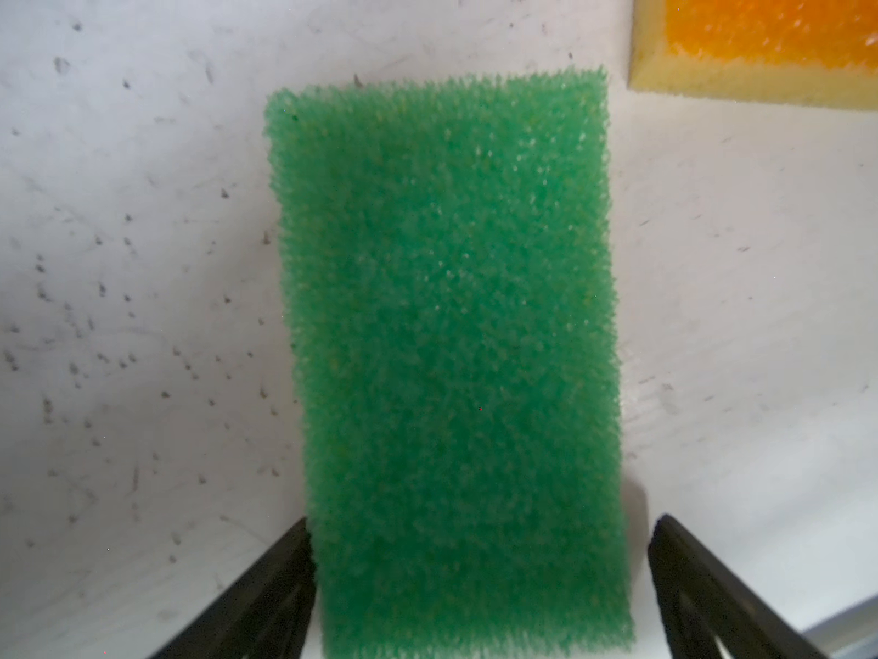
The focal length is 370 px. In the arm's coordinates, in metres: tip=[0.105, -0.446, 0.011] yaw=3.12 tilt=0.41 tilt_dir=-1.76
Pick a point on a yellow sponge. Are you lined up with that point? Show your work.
Yellow sponge: pixel (854, 53)
Going straight down, the gripper lands at: (484, 531)
Offset right in the image ≈ 0.078 m
Offset up in the image ≈ 0.105 m
Image right, in the arm's axes = (cos(yaw), sin(yaw)) = (cos(3.12), sin(3.12)) = (-1.000, 0.022)
Image up, in the arm's axes = (-sin(yaw), cos(yaw)) = (-0.022, -1.000)
Move = offset right * image right + offset up * image up = 0.078 * (-1.000, 0.022) + 0.105 * (-0.022, -1.000) = (-0.080, -0.103) m
New position = tip + move = (0.105, -0.446) + (-0.080, -0.103) = (0.025, -0.549) m
Distance to move = sqrt((-0.080)^2 + (-0.103)^2) = 0.130 m
Lined up (within 0.02 m)? 0.130 >= 0.02, so no
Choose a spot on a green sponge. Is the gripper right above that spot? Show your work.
Green sponge: pixel (440, 188)
Going straight down, the gripper lands at: (484, 531)
Offset right in the image ≈ -0.010 m
Offset up in the image ≈ 0.077 m
Image right, in the arm's axes = (cos(yaw), sin(yaw)) = (cos(3.12), sin(3.12)) = (-1.000, 0.022)
Image up, in the arm's axes = (-sin(yaw), cos(yaw)) = (-0.022, -1.000)
Move = offset right * image right + offset up * image up = -0.010 * (-1.000, 0.022) + 0.077 * (-0.022, -1.000) = (0.008, -0.077) m
New position = tip + move = (0.105, -0.446) + (0.008, -0.077) = (0.113, -0.523) m
Distance to move = sqrt(0.008^2 + (-0.077)^2) = 0.077 m
Lined up (within 0.02 m)? 0.077 >= 0.02, so no
